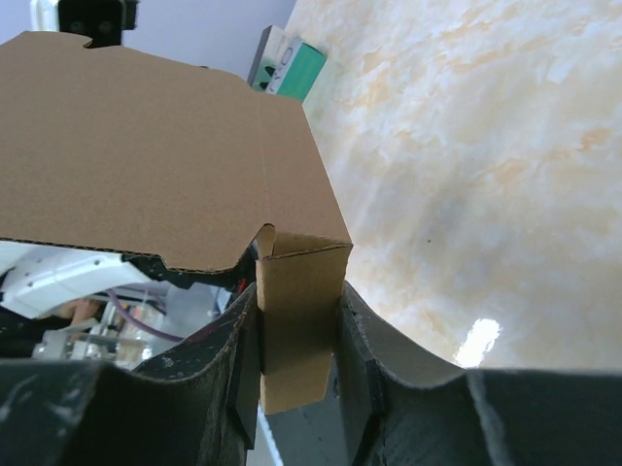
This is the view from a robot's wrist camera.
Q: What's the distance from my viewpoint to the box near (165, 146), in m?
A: ~0.130 m
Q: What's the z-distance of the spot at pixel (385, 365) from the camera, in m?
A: ~0.072 m
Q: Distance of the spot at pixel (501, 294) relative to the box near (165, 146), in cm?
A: ~20.5 cm
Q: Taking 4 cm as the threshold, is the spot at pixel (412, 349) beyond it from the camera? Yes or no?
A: yes
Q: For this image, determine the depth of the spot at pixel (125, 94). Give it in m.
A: ~0.148 m
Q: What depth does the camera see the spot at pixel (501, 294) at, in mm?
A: ~231 mm
